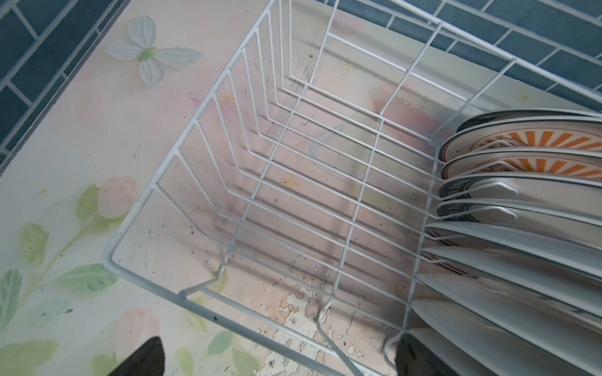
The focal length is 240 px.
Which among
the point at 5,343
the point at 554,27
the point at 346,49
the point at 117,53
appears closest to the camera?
the point at 5,343

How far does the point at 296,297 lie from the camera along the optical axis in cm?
24.3

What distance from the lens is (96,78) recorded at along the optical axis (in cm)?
28.3

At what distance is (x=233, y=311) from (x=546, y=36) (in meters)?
0.63

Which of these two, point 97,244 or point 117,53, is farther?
point 117,53

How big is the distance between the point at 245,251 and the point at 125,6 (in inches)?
14.84

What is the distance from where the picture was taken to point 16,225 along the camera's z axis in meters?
0.20

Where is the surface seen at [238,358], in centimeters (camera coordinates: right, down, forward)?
(-6.0, 15.1, 20.8)

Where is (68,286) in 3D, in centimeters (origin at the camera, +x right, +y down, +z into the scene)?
(-21.9, 8.6, 19.6)

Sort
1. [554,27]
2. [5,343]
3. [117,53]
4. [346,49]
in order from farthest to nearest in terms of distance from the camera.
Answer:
1. [554,27]
2. [346,49]
3. [117,53]
4. [5,343]

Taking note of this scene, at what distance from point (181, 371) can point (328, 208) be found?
0.22m

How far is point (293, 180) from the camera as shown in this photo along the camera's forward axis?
29.4cm

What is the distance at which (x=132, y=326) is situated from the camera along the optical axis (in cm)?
19.7

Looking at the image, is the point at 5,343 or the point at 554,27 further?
the point at 554,27

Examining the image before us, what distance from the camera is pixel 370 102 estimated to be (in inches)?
14.94

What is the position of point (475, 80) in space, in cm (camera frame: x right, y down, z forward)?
(30.0, -17.2, 46.2)

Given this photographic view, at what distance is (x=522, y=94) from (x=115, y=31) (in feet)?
2.17

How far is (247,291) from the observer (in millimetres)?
233

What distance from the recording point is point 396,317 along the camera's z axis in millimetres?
262

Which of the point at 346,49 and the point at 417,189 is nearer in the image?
the point at 417,189

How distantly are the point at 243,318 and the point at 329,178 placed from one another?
0.18 meters

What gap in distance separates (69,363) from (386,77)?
0.51 m

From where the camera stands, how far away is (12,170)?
0.22m
